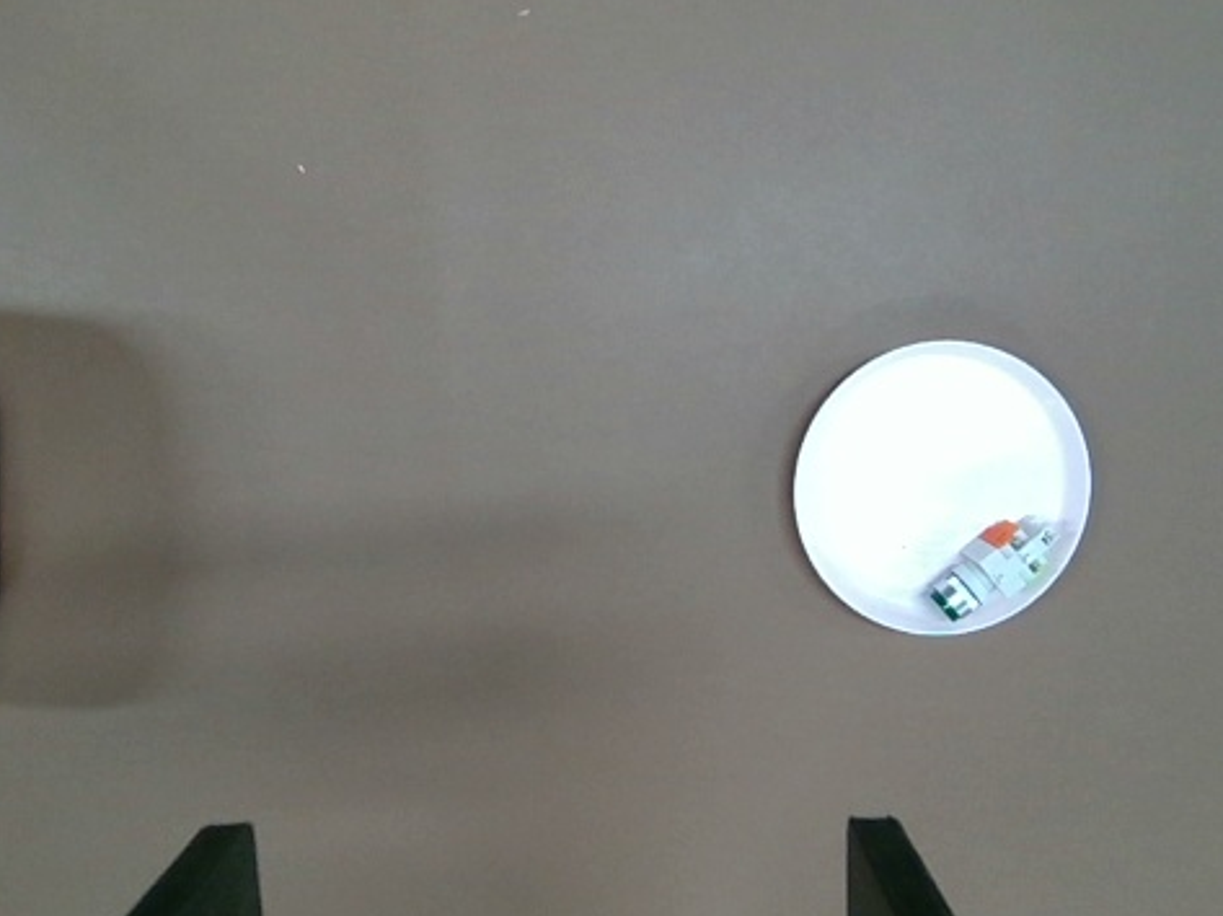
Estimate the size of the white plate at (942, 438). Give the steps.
Actual size: about 18.5 cm
Edge pixels: (795, 489), (1089, 489)
Apparent size = 1089 - 795 = 294 px
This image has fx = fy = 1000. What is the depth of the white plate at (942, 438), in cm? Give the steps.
Depth = focal length * actual size / apparent size = 1000 * 18.5 / 294 = 62.9 cm
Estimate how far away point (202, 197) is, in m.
0.62
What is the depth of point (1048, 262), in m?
0.62
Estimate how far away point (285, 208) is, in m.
0.62
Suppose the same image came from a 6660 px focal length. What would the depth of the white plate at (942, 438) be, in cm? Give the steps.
Depth = focal length * actual size / apparent size = 6660 * 18.5 / 294 = 419.1 cm
